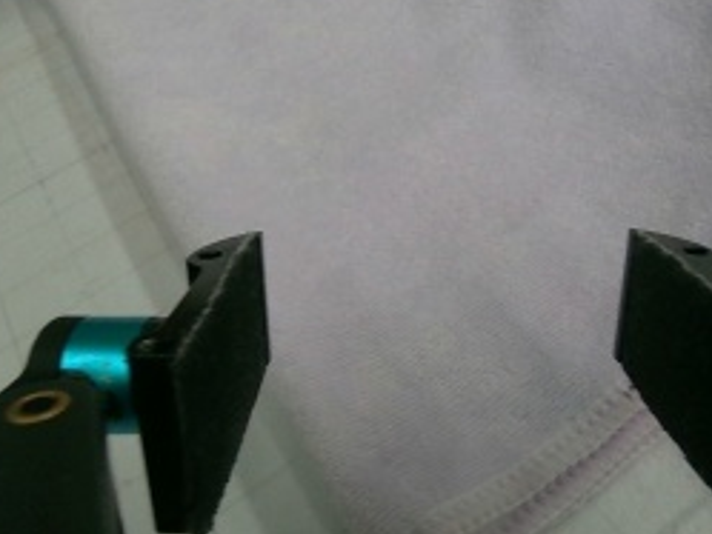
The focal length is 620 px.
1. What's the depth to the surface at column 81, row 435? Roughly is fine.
63 millimeters.
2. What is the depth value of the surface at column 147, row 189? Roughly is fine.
198 millimeters.
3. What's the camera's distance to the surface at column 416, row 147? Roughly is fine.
188 millimeters.
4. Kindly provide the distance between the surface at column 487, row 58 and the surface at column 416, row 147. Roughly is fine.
45 millimeters.
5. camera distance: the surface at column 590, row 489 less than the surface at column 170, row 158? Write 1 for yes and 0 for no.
1
